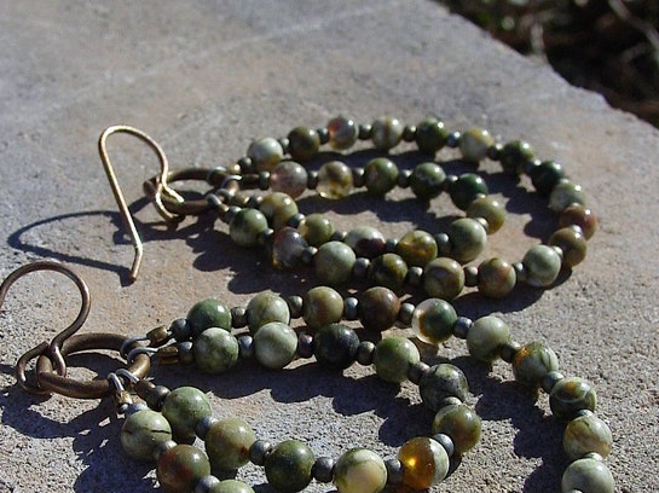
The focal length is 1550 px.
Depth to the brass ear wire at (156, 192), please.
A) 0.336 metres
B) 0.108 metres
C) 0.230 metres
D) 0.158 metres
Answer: D
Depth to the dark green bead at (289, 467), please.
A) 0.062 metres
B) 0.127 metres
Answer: B
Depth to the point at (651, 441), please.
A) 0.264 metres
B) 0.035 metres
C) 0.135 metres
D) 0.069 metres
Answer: C
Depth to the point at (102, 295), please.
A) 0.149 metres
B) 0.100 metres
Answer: A
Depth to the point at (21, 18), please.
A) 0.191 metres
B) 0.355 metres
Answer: A
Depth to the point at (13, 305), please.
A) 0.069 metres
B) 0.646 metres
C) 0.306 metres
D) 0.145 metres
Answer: D
